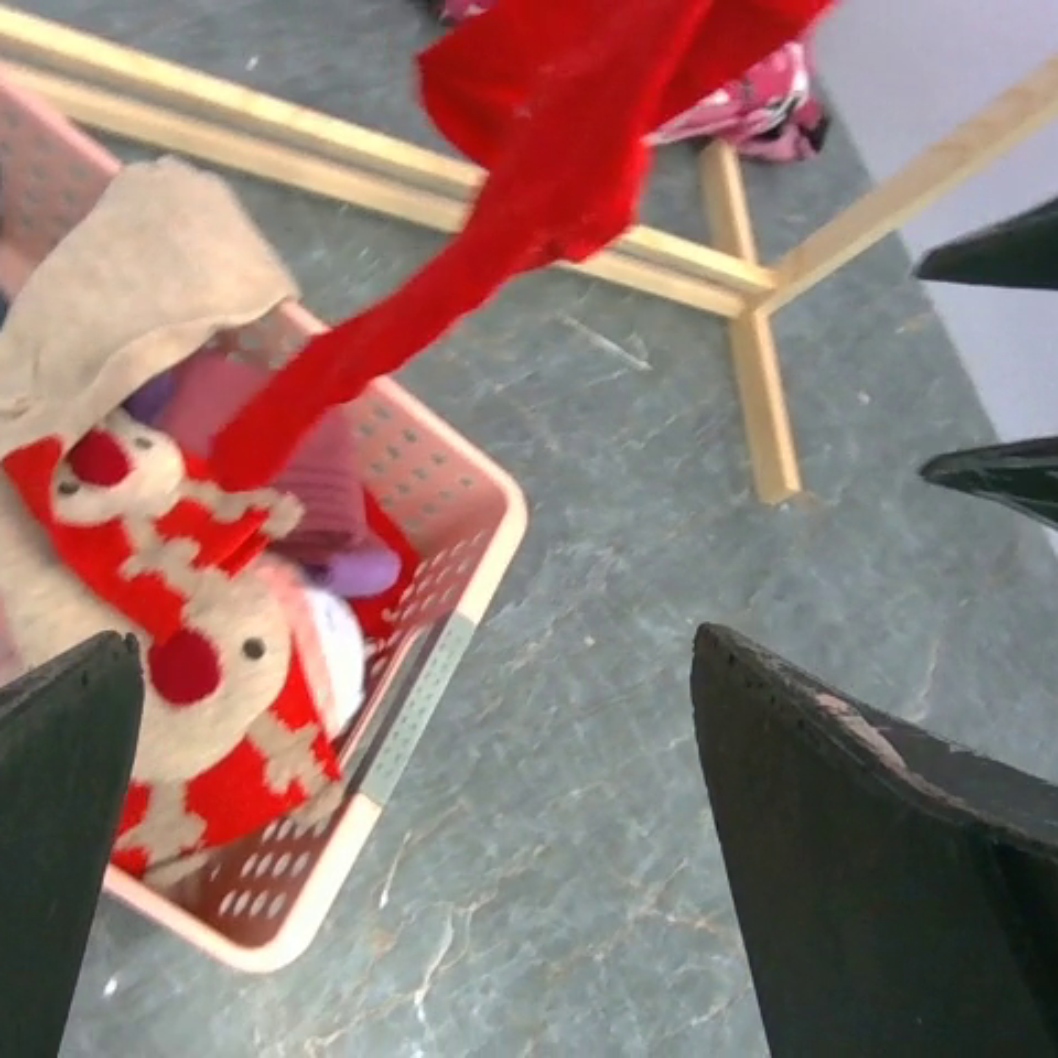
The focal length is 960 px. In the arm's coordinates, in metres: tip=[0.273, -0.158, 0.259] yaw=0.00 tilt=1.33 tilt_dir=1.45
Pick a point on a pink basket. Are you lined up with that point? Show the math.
Pink basket: pixel (250, 909)
Going straight down, the gripper lands at: (184, 792)
Offset right in the image ≈ 0.036 m
Offset up in the image ≈ -0.029 m
Image right, in the arm's axes = (cos(yaw), sin(yaw)) = (cos(0.00), sin(0.00)) = (1.000, 0.000)
Image up, in the arm's axes = (-sin(yaw), cos(yaw)) = (0.000, 1.000)
Move = offset right × image right + offset up × image up = 0.036 × (1.000, 0.000) + (-0.029) × (0.000, 1.000) = (0.036, -0.029) m
Goal = tip + move = (0.273, -0.158) + (0.036, -0.029) = (0.309, -0.187) m
Distance to move = √(0.036² + (-0.029)²) = 0.046 m
Lined up (within 0.02 m)? 0.046 ≥ 0.02, so no
